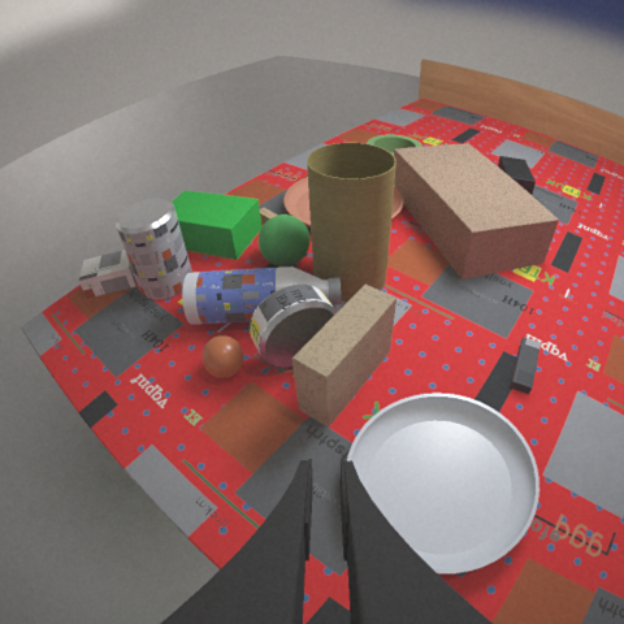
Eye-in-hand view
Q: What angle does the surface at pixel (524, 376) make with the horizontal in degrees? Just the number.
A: 0
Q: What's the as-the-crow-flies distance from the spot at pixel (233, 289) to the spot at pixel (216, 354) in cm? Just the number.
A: 7.9
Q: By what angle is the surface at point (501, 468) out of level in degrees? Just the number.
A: 1
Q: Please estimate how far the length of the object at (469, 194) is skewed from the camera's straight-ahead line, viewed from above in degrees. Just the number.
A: 11
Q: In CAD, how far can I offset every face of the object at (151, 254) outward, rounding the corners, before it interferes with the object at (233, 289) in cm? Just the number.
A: 2.9
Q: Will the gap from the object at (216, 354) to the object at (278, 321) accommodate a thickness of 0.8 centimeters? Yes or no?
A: yes
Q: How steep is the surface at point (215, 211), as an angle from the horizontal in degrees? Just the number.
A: 0
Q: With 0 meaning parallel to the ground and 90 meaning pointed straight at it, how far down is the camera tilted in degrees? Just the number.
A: 45
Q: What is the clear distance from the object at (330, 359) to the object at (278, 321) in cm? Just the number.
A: 1.1
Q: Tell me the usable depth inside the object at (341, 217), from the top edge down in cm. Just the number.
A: 15.9
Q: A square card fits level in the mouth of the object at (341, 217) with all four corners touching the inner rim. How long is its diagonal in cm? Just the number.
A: 9.0
